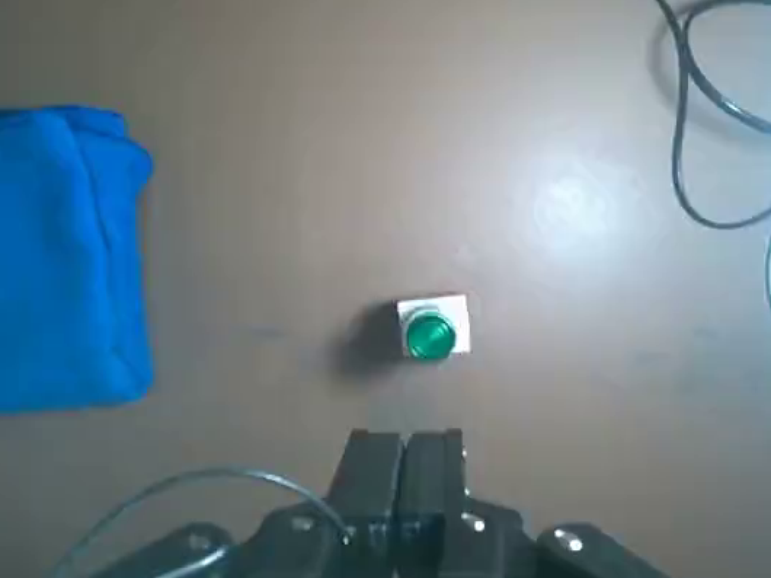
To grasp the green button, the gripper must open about 2.3 cm.
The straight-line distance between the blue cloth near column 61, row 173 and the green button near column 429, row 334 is 23.0 cm.
